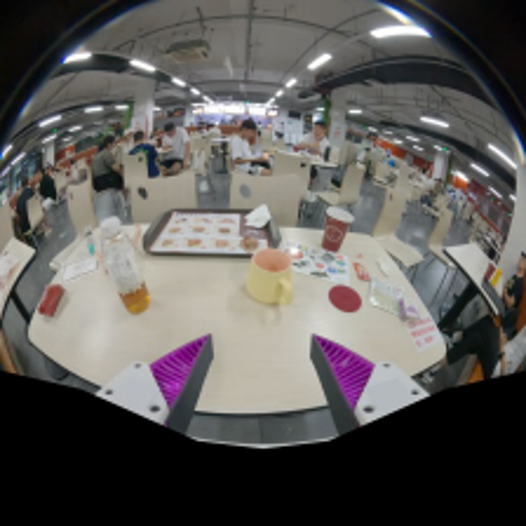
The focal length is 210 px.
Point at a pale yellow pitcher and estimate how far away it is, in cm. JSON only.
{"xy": [273, 275], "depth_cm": 40.1}
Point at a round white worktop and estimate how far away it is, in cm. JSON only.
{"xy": [224, 341], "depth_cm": 36.2}
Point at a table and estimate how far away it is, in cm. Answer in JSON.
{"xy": [235, 353], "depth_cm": 34.5}
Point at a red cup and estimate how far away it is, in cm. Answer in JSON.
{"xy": [336, 228], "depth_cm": 59.3}
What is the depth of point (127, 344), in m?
0.315
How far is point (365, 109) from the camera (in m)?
5.543
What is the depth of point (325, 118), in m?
5.617
